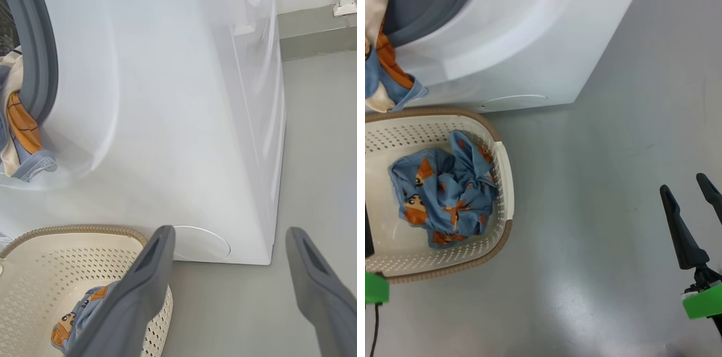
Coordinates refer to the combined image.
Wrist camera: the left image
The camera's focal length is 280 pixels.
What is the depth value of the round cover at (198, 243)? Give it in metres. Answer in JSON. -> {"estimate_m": 0.384}
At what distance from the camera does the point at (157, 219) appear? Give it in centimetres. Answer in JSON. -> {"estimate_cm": 36.9}
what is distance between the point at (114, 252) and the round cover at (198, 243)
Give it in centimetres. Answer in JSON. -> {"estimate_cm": 13.5}
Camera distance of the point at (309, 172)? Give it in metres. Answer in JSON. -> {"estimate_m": 0.479}
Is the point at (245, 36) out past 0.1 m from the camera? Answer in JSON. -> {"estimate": true}
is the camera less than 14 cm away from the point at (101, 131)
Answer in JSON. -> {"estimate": false}
